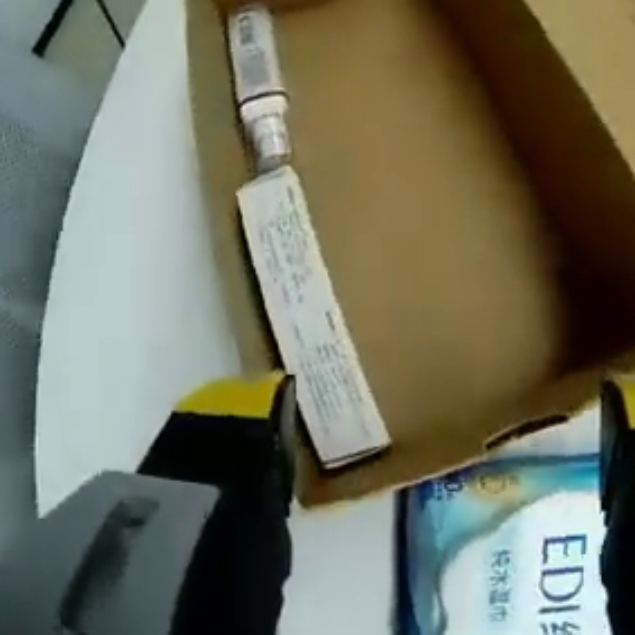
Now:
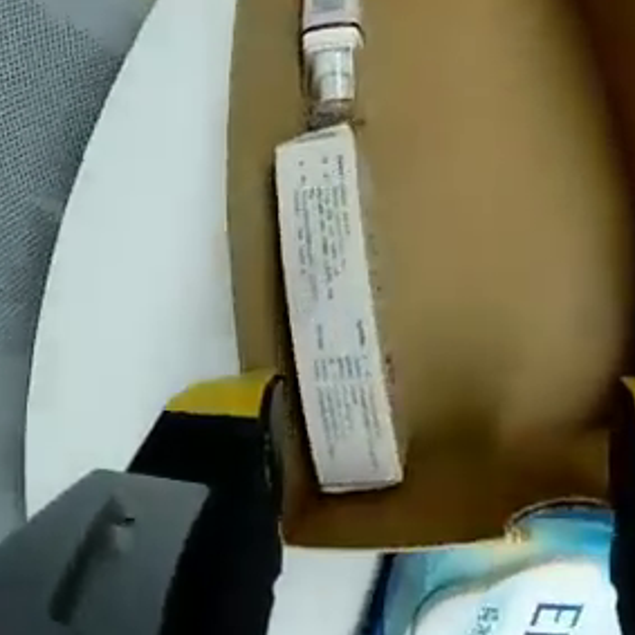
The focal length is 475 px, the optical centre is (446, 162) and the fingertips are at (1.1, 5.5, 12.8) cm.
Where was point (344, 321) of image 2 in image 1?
[315, 317]
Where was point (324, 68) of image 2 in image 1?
[261, 132]
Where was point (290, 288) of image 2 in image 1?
[267, 300]
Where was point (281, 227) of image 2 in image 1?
[251, 253]
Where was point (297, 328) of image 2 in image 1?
[278, 331]
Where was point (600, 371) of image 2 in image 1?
[541, 331]
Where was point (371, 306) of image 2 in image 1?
[334, 300]
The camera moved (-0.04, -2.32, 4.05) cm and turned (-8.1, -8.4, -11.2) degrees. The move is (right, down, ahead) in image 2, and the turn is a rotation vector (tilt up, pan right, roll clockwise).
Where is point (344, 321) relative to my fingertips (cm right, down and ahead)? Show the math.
Same point in image 1: (315, 317)
Lens distortion: noticeable, but triangulation still works here
Corrected for the turn = (315, 317) rotated by (8.1, 8.4, 11.2) degrees = (371, 222)
Disparity in y = 222 − 321 = -99 px
Pixels from centre = 222 − 162 = 60 px
Depth = (focal length × move down − pixels from centre × move ahead) / disparity = (475 × (-2.32) − 60 × 4.05) / (-99) = (-1102 − 243) / (-99) = -1345 / (-99) = 13.6 cm
Right of the camera ≈ -3.1 cm
Down from the camera ≈ 4.8 cm
Offset = (right, down, depth) − fingertips = (-3.1, 4.8, 13.6) − (1.1, 5.5, 12.8) = (-4.2, -0.7, 0.8) cm
Between the fingers? maybe
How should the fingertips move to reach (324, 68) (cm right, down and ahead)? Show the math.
Same point in image 1: (261, 132)
Lens distortion: small
Corrected for the turn = (261, 132) rotated by (8.1, 8.4, 11.2) degrees = (349, 38)
Disparity in y = 38 − 68 = -30 px
Pixels from centre = 38 − 162 = -124 px
Depth = (focal length × move down − pixels from centre × move ahead) / disparity = (475 × (-2.32) − (-124) × 4.05) / (-30) = (-1102 − (-502.2)) / (-30) = -599.8 / (-30) = 20.0 cm
Right of the camera ≈ -5.3 cm
Down from the camera ≈ -4.1 cm
Offset = (right, down, depth) − fingertips = (-5.3, -4.1, 20.0) − (1.1, 5.5, 12.8) = (-6.4, -9.6, 7.2) cm
Between the fingers? no
